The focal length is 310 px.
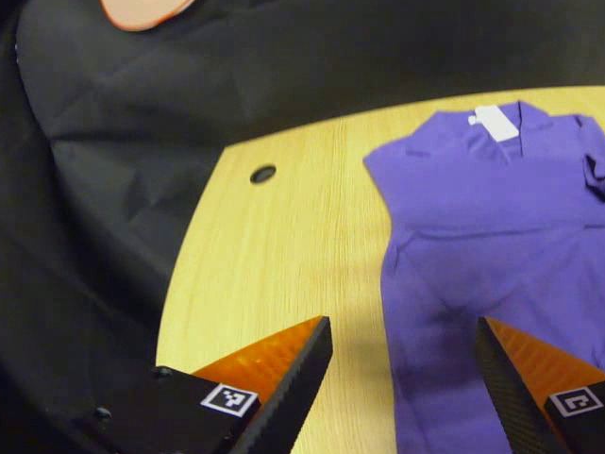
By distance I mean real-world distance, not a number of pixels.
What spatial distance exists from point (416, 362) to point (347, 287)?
0.430 ft

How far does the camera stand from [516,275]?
0.258 meters

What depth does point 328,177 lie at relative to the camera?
0.499 metres

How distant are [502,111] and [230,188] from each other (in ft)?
1.827

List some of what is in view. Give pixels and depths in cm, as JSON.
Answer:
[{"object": "light wooden table", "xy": [269, 257], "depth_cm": 43.1}]

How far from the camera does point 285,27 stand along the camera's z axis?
1.317 feet

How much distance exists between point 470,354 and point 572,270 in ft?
0.513

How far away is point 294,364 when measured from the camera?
10.9 cm

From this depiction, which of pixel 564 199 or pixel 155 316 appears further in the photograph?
pixel 155 316

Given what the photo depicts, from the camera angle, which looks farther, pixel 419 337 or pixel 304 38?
pixel 304 38

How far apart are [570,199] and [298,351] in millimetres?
387

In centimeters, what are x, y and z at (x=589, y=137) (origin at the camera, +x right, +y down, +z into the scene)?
(46.6, -17.3, 31.1)

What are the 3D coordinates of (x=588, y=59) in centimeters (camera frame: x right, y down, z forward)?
(57.6, -42.3, 32.6)

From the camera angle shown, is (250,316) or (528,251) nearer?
(528,251)

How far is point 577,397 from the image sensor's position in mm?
46

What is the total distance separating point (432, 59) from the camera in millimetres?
437

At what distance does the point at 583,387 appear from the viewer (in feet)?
0.160

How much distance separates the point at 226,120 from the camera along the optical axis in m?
0.605
